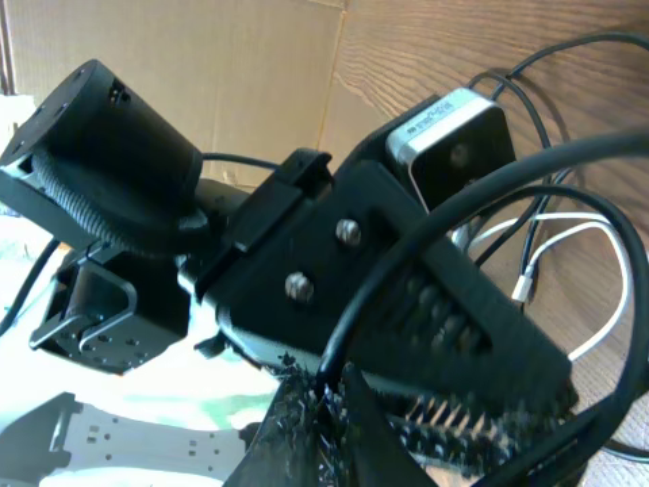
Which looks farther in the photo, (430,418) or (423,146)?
(423,146)

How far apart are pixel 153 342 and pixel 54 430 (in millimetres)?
275

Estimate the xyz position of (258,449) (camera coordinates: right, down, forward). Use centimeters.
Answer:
(-1.0, 3.1, 6.5)

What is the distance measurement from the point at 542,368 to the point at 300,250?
0.211ft

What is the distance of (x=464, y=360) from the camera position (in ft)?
0.341

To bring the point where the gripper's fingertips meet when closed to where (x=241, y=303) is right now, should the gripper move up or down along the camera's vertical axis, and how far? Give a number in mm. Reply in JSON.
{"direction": "up", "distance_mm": 19}

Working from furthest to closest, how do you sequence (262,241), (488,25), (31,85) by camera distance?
1. (31,85)
2. (488,25)
3. (262,241)

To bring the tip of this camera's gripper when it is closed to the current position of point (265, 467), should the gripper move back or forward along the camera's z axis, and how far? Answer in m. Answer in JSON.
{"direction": "back", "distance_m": 0.034}

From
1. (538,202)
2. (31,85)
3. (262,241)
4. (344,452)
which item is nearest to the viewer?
(344,452)

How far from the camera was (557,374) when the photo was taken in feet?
0.317

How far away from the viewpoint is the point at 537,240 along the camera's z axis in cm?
29.5

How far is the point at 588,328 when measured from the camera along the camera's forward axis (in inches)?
9.91

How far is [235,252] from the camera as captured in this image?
0.133m

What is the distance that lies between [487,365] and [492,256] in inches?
10.02

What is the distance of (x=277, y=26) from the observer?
822 mm

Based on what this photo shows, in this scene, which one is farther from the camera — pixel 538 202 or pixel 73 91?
pixel 538 202

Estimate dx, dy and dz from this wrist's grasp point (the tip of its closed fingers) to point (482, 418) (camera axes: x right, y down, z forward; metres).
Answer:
(0.039, 0.006, 0.007)

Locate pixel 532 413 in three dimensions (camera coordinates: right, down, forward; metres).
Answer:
(0.045, 0.037, 0.096)

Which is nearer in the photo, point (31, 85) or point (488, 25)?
point (488, 25)

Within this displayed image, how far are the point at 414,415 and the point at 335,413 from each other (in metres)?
0.041

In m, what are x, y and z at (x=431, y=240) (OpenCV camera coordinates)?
(0.024, -0.001, 0.099)

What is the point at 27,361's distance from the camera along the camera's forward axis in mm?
230

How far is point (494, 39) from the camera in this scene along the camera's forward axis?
360mm

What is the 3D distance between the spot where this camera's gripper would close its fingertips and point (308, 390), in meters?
0.012

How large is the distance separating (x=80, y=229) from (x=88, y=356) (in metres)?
0.075

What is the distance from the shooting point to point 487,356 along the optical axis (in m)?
0.103

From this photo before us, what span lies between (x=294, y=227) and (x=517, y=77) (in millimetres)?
283
